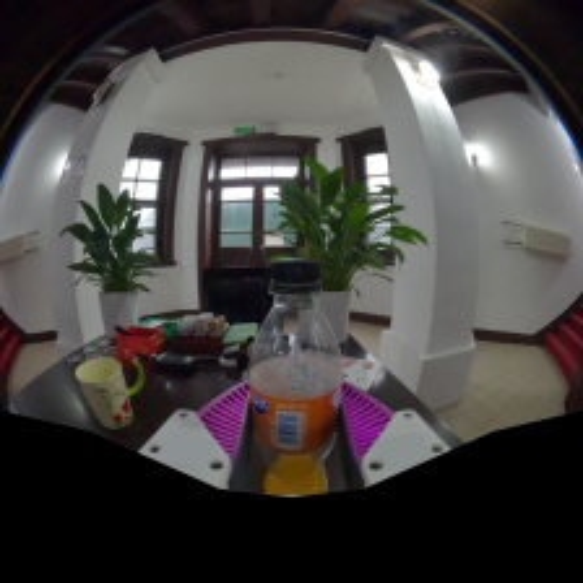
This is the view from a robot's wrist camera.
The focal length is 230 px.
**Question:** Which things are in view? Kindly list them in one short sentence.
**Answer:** A bottle, a mug, two potted plants, a dark table, assorted small items, windows and white pillars are in view.

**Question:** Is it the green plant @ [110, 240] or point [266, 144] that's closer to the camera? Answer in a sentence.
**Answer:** Checking the green plant @ [110, 240] against point [266, 144], the one with less depth is the green plant @ [110, 240].

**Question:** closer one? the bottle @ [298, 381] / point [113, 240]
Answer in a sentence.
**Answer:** Between the bottle @ [298, 381] and point [113, 240], the one more in the foreground is the bottle @ [298, 381].

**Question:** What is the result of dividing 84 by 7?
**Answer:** Dividing 84 by 7 gives 12.

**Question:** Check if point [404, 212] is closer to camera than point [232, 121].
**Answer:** Yes

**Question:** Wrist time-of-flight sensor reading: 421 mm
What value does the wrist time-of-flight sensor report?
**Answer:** 421 mm

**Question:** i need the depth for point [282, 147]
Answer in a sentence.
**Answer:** Point [282, 147] has a depth from the camera of 318.5 centimeters.

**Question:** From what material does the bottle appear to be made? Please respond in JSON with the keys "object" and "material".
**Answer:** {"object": "bottle", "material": "clear plastic"}

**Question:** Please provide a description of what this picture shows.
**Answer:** The picture shows a wide, fisheye view of a white-walled room with dark-framed windows, in which a clear bottle with an orange label stands at the gripper above a dark table holding a mug and various small items.

